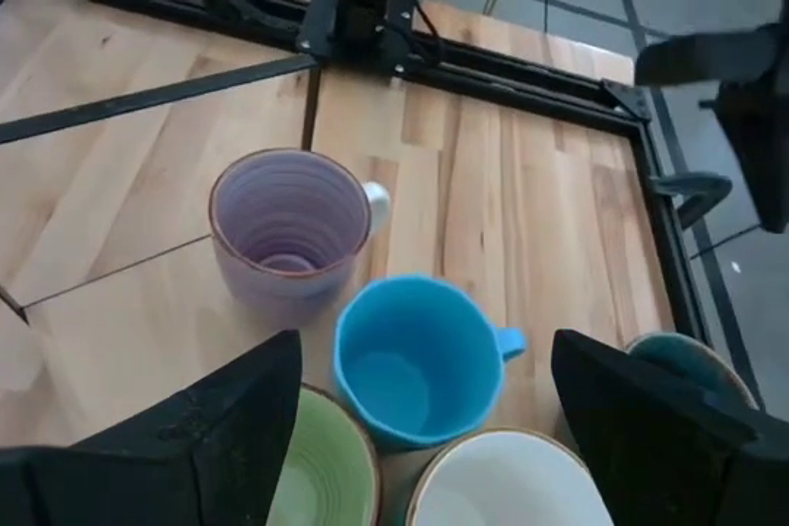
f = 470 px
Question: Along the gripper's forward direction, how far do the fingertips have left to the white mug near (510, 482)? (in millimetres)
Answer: 61 millimetres

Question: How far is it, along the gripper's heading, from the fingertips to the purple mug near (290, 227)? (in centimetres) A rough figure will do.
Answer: 22 centimetres

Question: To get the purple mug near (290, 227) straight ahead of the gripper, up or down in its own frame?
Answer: down

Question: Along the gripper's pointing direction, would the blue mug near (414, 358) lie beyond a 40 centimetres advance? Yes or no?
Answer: no

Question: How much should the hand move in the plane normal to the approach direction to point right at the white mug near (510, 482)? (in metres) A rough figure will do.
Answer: right: 0.04 metres, then down: 0.10 metres

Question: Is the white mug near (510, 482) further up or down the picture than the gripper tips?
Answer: down

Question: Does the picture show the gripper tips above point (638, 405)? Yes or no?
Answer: yes

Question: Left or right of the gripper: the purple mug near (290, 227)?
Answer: left

